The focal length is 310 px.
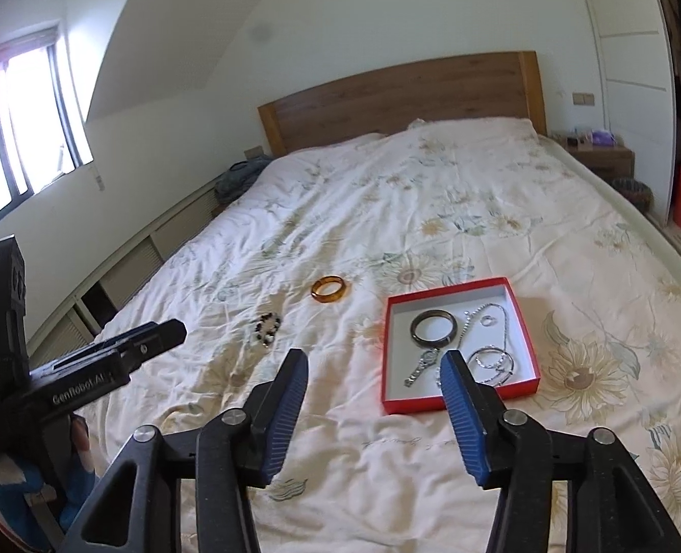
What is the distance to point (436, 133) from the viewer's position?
139.9 cm

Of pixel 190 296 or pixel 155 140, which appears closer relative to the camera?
pixel 190 296

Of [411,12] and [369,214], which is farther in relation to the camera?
[411,12]

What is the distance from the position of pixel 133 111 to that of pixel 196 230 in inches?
37.36

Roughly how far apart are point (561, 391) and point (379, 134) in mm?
1800

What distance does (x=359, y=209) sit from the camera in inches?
38.38

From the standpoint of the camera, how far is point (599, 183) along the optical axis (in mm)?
794

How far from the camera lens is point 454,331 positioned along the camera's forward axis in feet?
1.50

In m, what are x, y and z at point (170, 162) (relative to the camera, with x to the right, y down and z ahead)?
(-1.147, -0.742, 1.771)

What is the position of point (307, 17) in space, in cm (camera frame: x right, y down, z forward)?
(-27.7, -171.3, 155.8)

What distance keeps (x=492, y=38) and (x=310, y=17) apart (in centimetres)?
117.3

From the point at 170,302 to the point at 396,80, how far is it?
5.631 feet

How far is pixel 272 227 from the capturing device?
108.7cm

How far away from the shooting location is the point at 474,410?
0.08 m

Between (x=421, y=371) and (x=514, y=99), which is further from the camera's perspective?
(x=514, y=99)

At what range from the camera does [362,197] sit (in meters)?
1.05

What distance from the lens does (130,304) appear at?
3.178 feet
